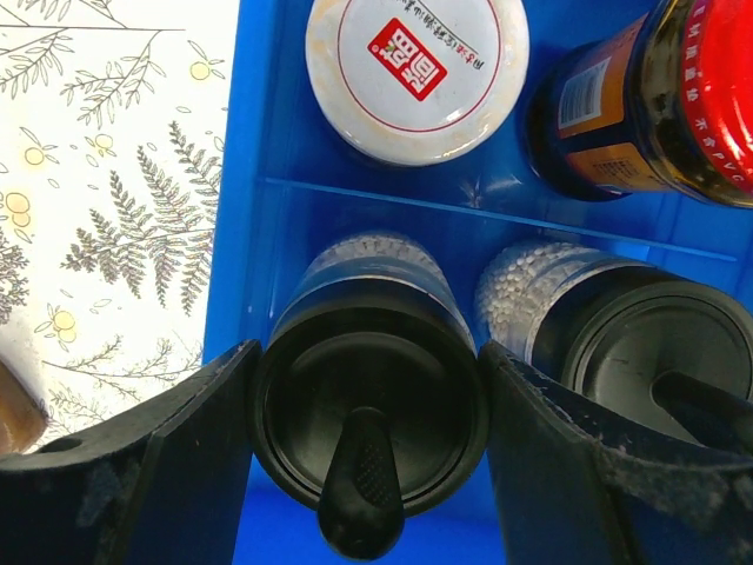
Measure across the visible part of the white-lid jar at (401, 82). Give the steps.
Real size ≈ 5.8 cm
Opposite edges: (312, 82), (522, 82)
Apparent size = 522 − 312 = 210 px
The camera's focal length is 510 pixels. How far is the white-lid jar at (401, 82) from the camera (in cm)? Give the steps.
Distance = focal length × real size ÷ apparent size = 510 × 5.8 ÷ 210 = 14.1 cm
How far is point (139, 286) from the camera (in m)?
0.249
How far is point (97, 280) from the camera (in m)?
0.248
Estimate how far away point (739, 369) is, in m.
0.142
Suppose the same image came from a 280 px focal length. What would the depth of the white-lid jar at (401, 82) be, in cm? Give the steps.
Distance = focal length × real size ÷ apparent size = 280 × 5.8 ÷ 210 = 7.7 cm
